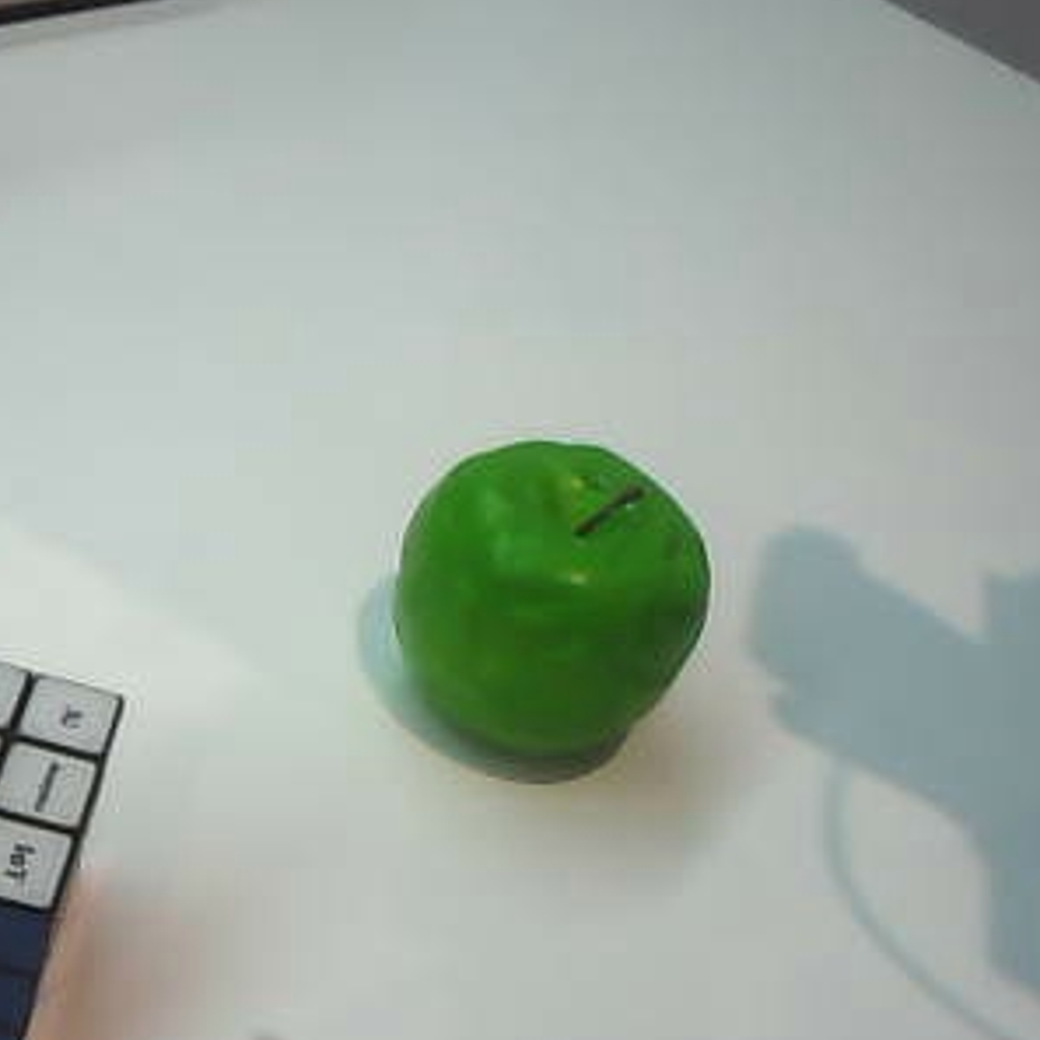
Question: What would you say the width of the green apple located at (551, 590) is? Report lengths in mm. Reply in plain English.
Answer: 81 mm wide.

